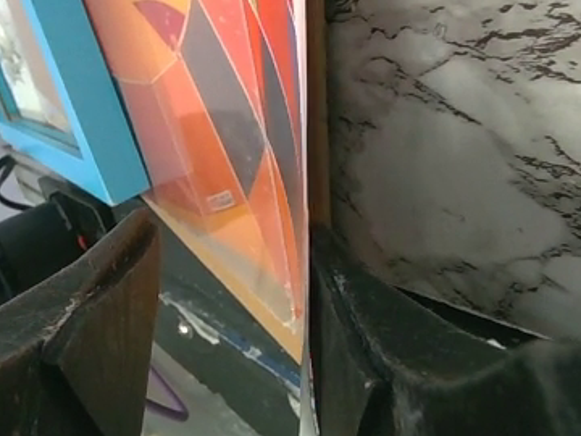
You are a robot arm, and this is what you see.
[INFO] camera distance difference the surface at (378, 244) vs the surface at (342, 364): 85 millimetres
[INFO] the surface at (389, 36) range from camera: 128 millimetres
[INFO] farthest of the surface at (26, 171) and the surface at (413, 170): The surface at (26, 171)
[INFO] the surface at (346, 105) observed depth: 151 millimetres
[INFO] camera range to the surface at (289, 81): 153 millimetres
